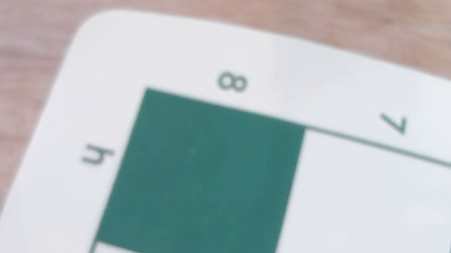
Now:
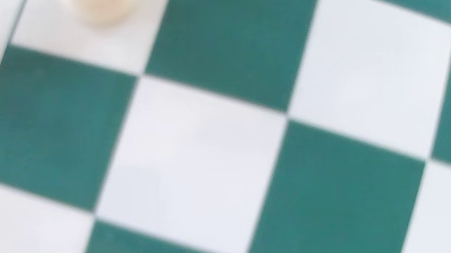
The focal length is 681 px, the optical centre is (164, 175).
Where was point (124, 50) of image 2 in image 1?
out of view
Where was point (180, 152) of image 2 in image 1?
out of view
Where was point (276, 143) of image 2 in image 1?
out of view
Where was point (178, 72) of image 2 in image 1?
out of view
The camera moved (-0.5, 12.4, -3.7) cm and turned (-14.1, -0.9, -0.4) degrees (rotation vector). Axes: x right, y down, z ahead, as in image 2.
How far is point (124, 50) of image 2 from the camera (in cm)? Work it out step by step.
Match in image 1: out of view, so can't triangulate
Estimated depth ≈ 16.7 cm
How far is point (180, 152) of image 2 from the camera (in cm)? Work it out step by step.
Match in image 1: out of view, so can't triangulate
Estimated depth ≈ 16.3 cm
